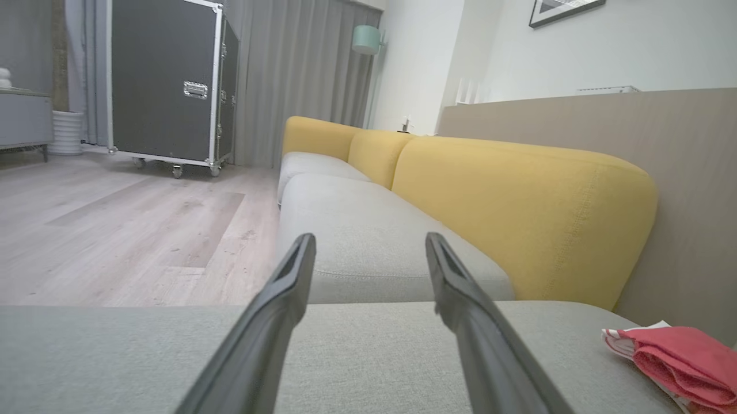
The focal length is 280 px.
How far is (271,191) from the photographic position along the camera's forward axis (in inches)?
94.22

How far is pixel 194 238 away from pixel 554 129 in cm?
159.7

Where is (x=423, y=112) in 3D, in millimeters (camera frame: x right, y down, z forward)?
(406, -784, 2055)

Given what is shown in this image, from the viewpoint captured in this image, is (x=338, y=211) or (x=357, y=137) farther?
(x=357, y=137)

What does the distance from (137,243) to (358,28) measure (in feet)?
9.185

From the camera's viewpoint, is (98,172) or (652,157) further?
(98,172)

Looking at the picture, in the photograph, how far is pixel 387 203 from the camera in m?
1.113

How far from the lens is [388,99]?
278.8 centimetres

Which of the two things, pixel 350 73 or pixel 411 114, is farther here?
pixel 350 73

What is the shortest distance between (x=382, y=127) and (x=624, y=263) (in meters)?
2.505

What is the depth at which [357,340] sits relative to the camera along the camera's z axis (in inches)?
12.45

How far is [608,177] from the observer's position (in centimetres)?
63.1

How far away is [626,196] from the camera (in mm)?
640

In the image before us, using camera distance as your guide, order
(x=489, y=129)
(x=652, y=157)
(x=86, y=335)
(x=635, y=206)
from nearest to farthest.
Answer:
1. (x=86, y=335)
2. (x=635, y=206)
3. (x=652, y=157)
4. (x=489, y=129)

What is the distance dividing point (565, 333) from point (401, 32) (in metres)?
2.958

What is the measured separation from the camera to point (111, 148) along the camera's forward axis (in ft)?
6.553

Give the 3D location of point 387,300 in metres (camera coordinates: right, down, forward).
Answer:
(0.039, 0.165, 0.570)

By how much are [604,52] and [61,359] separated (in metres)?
1.760

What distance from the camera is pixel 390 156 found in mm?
1712

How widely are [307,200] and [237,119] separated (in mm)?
2779

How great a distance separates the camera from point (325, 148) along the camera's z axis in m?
2.686

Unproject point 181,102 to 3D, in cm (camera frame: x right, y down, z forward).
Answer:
(-139.0, -87.4, 205.2)

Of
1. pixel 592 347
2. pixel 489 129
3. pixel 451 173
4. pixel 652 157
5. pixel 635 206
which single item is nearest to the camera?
pixel 592 347
